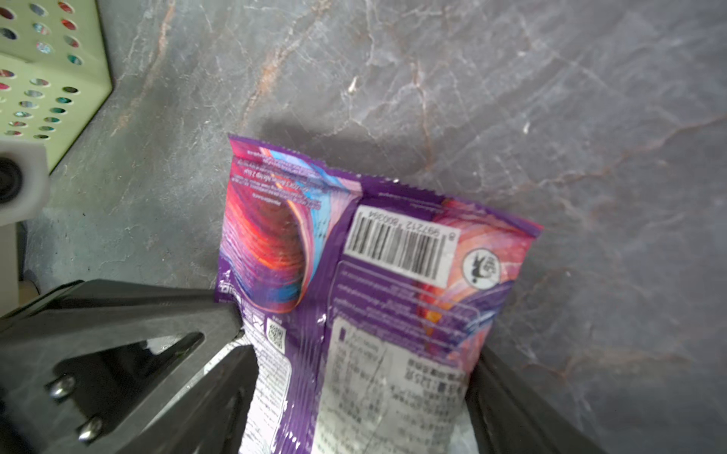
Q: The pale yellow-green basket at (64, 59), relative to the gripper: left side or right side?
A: left
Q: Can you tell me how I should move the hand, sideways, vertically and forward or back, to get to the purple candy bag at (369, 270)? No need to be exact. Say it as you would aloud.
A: right zero centimetres / up three centimetres / forward one centimetre
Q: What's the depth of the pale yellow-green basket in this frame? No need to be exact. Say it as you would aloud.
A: nineteen centimetres
